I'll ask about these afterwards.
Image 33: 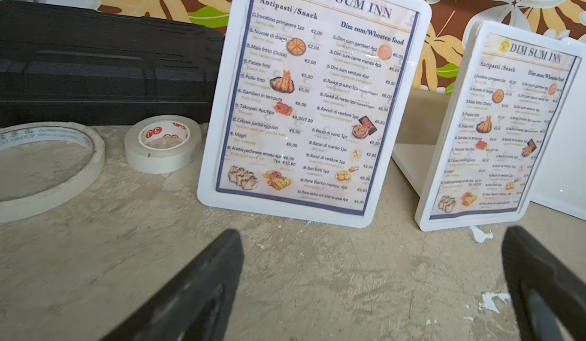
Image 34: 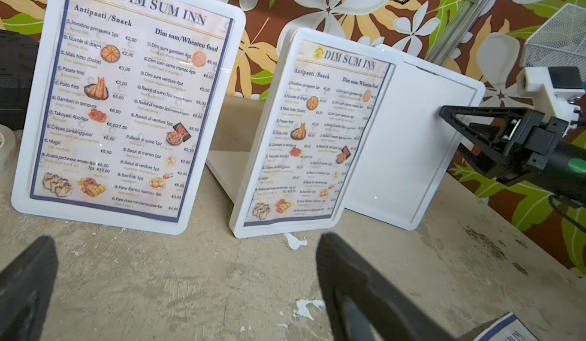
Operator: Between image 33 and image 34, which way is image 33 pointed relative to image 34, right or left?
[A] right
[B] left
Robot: B
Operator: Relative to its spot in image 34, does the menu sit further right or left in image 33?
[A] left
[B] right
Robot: B
